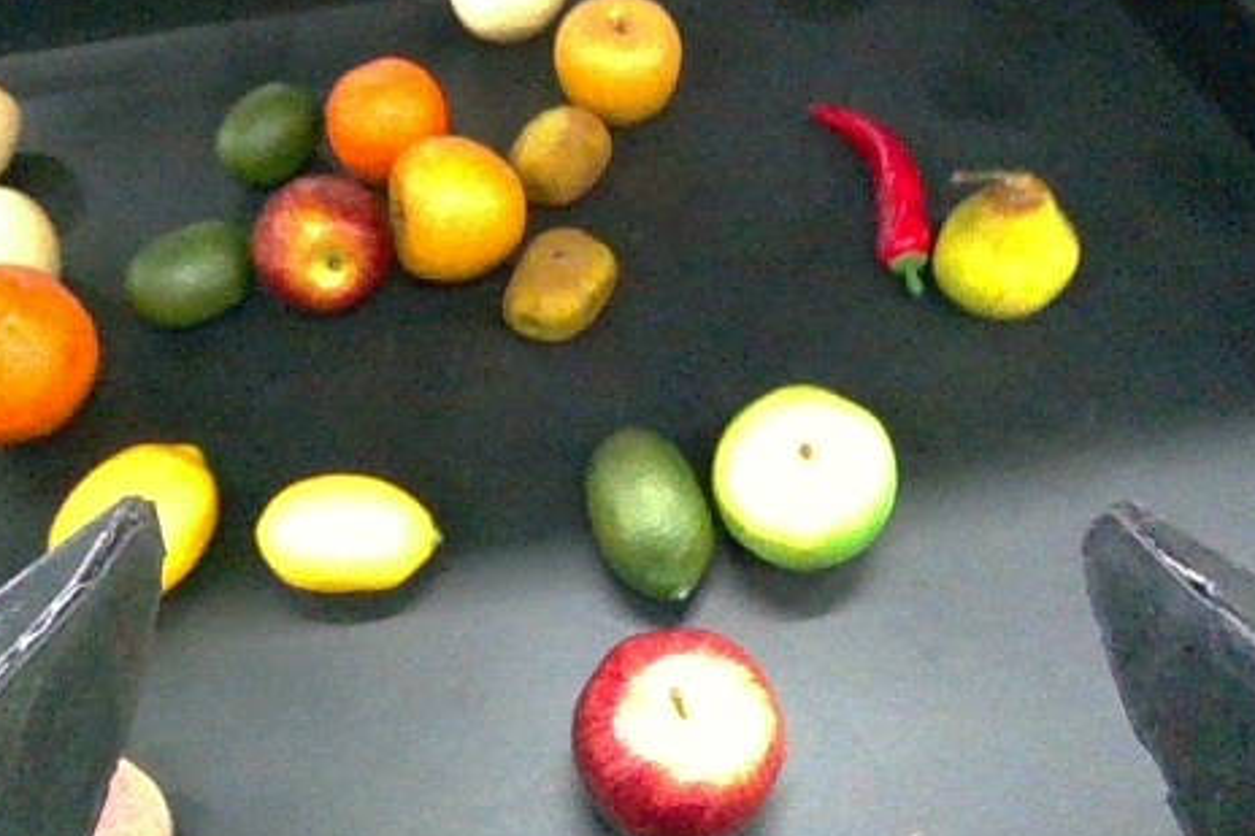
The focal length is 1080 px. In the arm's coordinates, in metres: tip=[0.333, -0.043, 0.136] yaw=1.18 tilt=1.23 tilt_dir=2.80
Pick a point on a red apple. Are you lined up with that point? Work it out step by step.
Red apple: pixel (677, 734)
Going straight down, the gripper lands: below the picture
Error right in the picture ≈ 0.008 m
Error up in the picture ≈ 0.088 m
Picture right, in the arm's axes = (cos(yaw), sin(yaw)) = (cos(1.18), sin(1.18)) = (0.381, 0.925)
Picture up, in the arm's axes = (-sin(yaw), cos(yaw)) = (-0.925, 0.381)
Move = error right × picture right + error up × picture up = 0.008 × (0.381, 0.925) + 0.088 × (-0.925, 0.381) = (-0.078, 0.041) m
Goal = tip + move = (0.333, -0.043) + (-0.078, 0.041) = (0.255, -0.002) m
Distance to move = √((-0.078)² + 0.041²) = 0.088 m
Lined up (within 0.02 m)? 0.088 ≥ 0.02, so no
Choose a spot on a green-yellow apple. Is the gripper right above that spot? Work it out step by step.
Green-yellow apple: pixel (804, 480)
Going straight down, the gripper lands: below the picture
Error right in the picture ≈ 0.075 m
Error up in the picture ≈ 0.207 m
Picture right, in the arm's axes = (cos(yaw), sin(yaw)) = (cos(1.18), sin(1.18)) = (0.381, 0.925)
Picture up, in the arm's axes = (-sin(yaw), cos(yaw)) = (-0.925, 0.381)
Move = error right × picture right + error up × picture up = 0.075 × (0.381, 0.925) + 0.207 × (-0.925, 0.381) = (-0.163, 0.148) m
Goal = tip + move = (0.333, -0.043) + (-0.163, 0.148) = (0.170, 0.105) m
Distance to move = √((-0.163)² + 0.148²) = 0.220 m
Lined up (within 0.02 m)? 0.220 ≥ 0.02, so no
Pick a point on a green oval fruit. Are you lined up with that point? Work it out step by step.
Green oval fruit: pixel (650, 509)
Going straight down, the gripper lands: below the picture
Error right in the picture ≈ 0.004 m
Error up in the picture ≈ 0.196 m
Picture right, in the arm's axes = (cos(yaw), sin(yaw)) = (cos(1.18), sin(1.18)) = (0.381, 0.925)
Picture up, in the arm's axes = (-sin(yaw), cos(yaw)) = (-0.925, 0.381)
Move = error right × picture right + error up × picture up = 0.004 × (0.381, 0.925) + 0.196 × (-0.925, 0.381) = (-0.180, 0.078) m
Goal = tip + move = (0.333, -0.043) + (-0.180, 0.078) = (0.153, 0.035) m
Distance to move = √((-0.180)² + 0.078²) = 0.196 m
Lined up (within 0.02 m)? 0.196 ≥ 0.02, so no
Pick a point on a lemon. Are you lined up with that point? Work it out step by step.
Lemon: pixel (344, 534)
Going straight down, the gripper lands: below the picture
Error right in the picture ≈ -0.136 m
Error up in the picture ≈ 0.187 m
Picture right, in the arm's axes = (cos(yaw), sin(yaw)) = (cos(1.18), sin(1.18)) = (0.381, 0.925)
Picture up, in the arm's axes = (-sin(yaw), cos(yaw)) = (-0.925, 0.381)
Move = error right × picture right + error up × picture up = -0.136 × (0.381, 0.925) + 0.187 × (-0.925, 0.381) = (-0.225, -0.055) m
Goal = tip + move = (0.333, -0.043) + (-0.225, -0.055) = (0.108, -0.098) m
Distance to move = √((-0.225)² + (-0.055)²) = 0.232 m
Lined up (within 0.02 m)? 0.232 ≥ 0.02, so no
